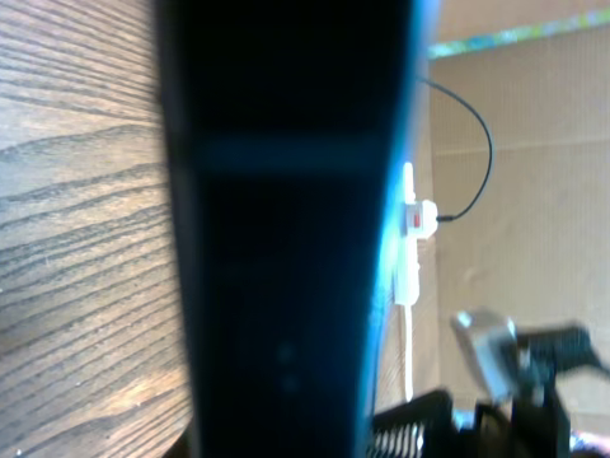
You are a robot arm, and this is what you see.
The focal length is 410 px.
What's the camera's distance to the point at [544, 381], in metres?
0.213 m.

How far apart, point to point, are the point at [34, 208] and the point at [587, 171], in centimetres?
96.1 cm.

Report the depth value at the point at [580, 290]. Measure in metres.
0.866 m.

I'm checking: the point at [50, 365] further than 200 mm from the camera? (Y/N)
N.

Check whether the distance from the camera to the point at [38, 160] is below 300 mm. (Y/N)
Y.

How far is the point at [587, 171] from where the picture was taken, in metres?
0.844 m.

